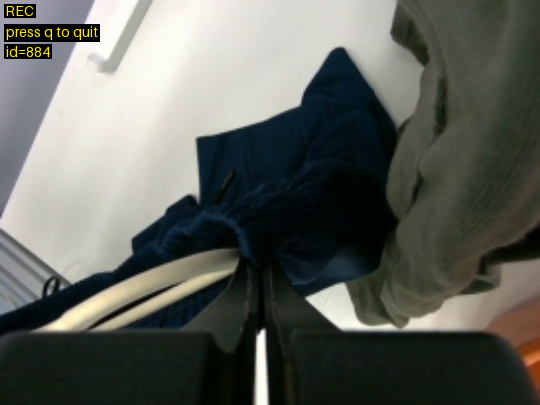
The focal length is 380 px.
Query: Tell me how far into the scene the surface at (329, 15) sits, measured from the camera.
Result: 17.8 in
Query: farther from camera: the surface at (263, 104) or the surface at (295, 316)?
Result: The surface at (263, 104)
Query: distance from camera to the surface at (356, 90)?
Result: 16.7 in
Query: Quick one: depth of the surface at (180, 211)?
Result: 18.9 in
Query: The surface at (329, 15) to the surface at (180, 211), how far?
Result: 11.7 in
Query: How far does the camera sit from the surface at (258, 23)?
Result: 19.0 in
